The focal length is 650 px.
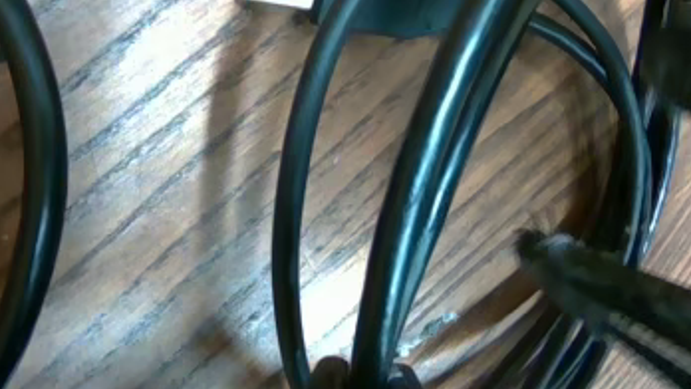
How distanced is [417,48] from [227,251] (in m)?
0.056

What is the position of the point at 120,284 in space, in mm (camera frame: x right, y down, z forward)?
(-37, 15, 109)

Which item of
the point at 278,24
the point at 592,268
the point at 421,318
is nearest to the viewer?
the point at 592,268

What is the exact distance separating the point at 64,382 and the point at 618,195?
0.442 ft

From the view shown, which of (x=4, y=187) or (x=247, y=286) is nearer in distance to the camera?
(x=4, y=187)

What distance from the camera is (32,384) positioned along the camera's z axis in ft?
0.346

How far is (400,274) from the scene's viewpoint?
8.0 centimetres

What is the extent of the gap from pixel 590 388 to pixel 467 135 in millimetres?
121

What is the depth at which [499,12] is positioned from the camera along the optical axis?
73mm

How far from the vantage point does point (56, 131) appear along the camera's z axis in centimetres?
9.2

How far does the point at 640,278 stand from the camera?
0.088 meters

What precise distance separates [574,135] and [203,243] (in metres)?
0.098

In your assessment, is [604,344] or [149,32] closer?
[149,32]

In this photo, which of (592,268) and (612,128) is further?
(612,128)

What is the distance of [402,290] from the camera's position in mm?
81

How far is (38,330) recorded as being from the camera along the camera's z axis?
104 millimetres

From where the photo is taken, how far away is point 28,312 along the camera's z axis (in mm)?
94

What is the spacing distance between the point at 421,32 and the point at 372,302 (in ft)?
0.214

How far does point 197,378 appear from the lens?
0.395 ft

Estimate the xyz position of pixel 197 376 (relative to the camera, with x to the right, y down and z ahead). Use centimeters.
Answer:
(-2.7, 3.3, 12.0)

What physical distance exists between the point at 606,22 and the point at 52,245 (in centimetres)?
13.7

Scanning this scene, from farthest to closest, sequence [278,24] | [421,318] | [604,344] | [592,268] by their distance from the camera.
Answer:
[604,344] > [421,318] > [278,24] > [592,268]

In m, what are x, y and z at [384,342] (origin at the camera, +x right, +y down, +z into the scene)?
(0.005, 0.019, 0.082)
